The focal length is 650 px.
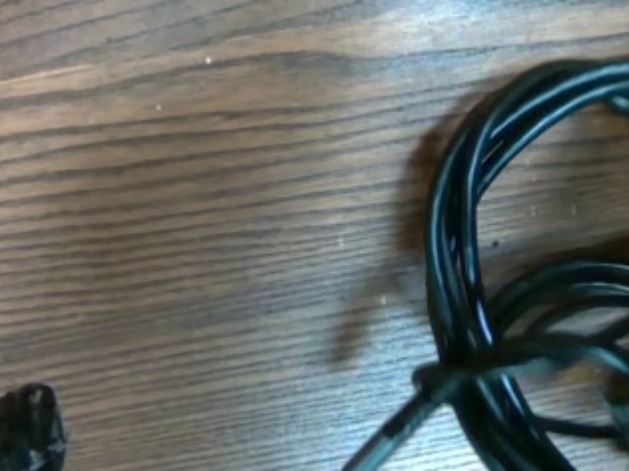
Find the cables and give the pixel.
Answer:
(442,236)

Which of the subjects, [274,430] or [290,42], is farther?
[274,430]

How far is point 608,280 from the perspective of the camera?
0.638 ft

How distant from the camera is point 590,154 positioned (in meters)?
0.187

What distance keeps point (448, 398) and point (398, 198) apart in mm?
62

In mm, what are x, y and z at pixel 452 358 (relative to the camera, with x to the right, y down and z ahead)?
(40, 36, 188)

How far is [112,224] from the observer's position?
0.198 m

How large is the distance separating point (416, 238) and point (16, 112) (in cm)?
11.9

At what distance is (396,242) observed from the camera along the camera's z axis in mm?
197

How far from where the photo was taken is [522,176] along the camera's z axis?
0.624ft

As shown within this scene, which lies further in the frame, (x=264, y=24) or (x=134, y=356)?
(x=134, y=356)

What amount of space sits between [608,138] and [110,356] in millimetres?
166

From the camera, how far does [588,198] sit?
19.1cm

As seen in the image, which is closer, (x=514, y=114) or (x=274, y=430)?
(x=514, y=114)

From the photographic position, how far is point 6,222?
19.8 centimetres

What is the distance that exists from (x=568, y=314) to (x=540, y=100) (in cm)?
7.0

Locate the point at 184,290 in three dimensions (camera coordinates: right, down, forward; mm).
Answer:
(-38, 16, 203)

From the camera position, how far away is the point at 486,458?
0.619 feet
